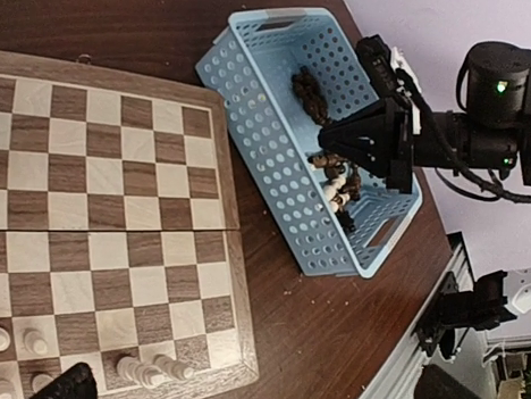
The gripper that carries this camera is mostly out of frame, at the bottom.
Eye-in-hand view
How much left-right adjustment before the fingers are lined up with the light-blue basket seen at (251, 63)?
0.6 cm left.
If the end effector travels 20 cm straight along where it's pointed, does it stop short of the light-blue basket seen at (251, 63)?
[A] No [B] Yes
[B]
Operator here: in the gripper camera, should I jog up or down to aim at the light-blue basket seen at (251, 63)?
[A] down [B] up
[B]
Whether the board seen at (67, 213) is to the gripper's right.
[A] Yes [B] No
[B]
